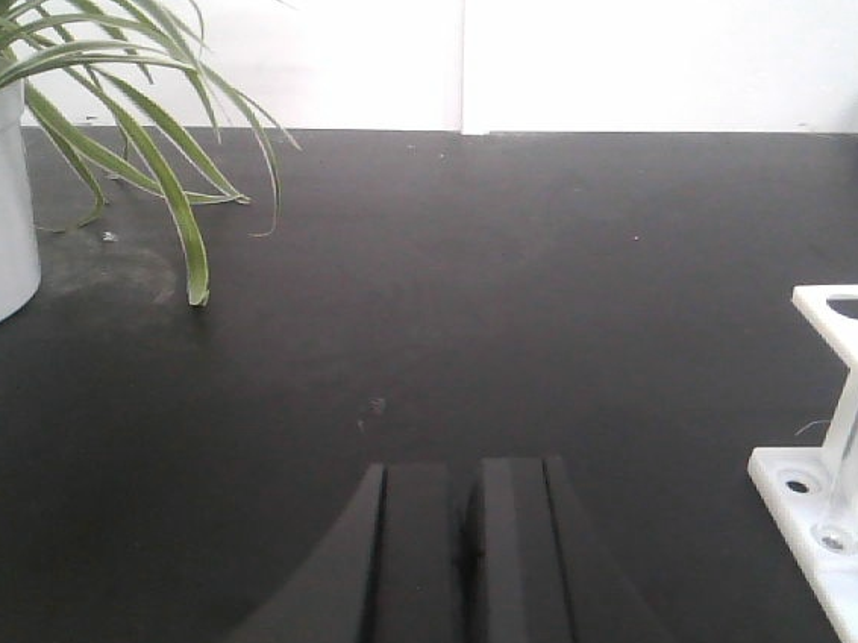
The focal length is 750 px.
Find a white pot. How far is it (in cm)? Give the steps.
Location: (17, 279)
Endpoints: (16, 84), (16, 310)
Size in pixels = 310 - 84 = 226 px
Physical size ≈ 13.2 cm
Depth = focal length * physical size / size in pixels = 750 * 13.2 / 226 = 43.8 cm
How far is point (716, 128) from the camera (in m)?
0.820
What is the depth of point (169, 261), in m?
0.522
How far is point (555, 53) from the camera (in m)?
0.771
